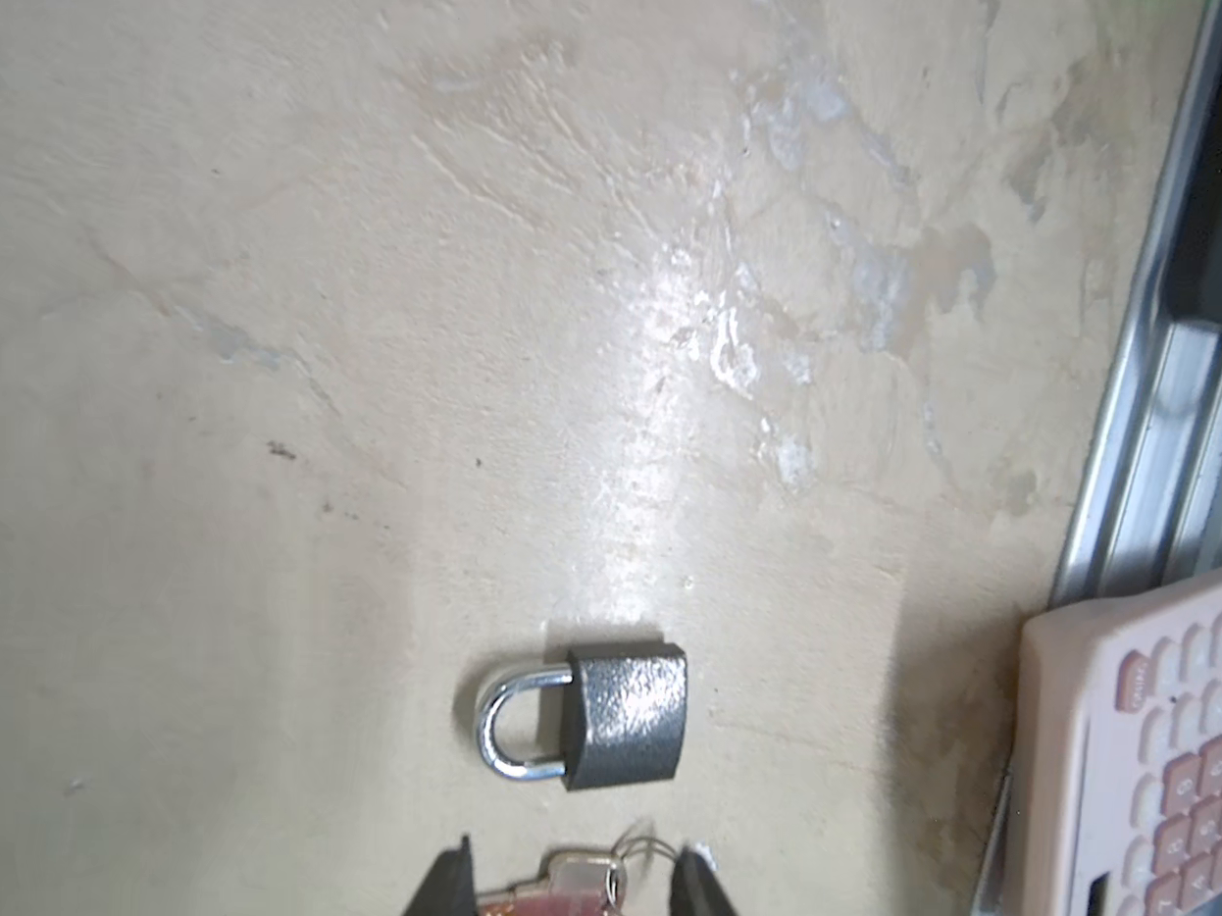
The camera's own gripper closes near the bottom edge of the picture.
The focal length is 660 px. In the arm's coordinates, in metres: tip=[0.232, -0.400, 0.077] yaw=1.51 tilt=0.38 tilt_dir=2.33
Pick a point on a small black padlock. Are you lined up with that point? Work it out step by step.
Small black padlock: pixel (622, 716)
Going straight down, the gripper lands at: (499, 702)
Gap right in the image ≈ 0.028 m
Gap up in the image ≈ -0.005 m
Image right, in the arm's axes = (cos(yaw), sin(yaw)) = (cos(1.51), sin(1.51)) = (0.061, 0.998)
Image up, in the arm's axes = (-sin(yaw), cos(yaw)) = (-0.998, 0.061)
Move = gap right × image right + gap up × image up = 0.028 × (0.061, 0.998) + (-0.005) × (-0.998, 0.061) = (0.007, 0.028) m
Target = tip + move = (0.232, -0.400) + (0.007, 0.028) = (0.239, -0.372) m
Length of the move = √(0.007² + 0.028²) = 0.029 m
Lined up (within 0.02 m)? 0.029 ≥ 0.02, so no
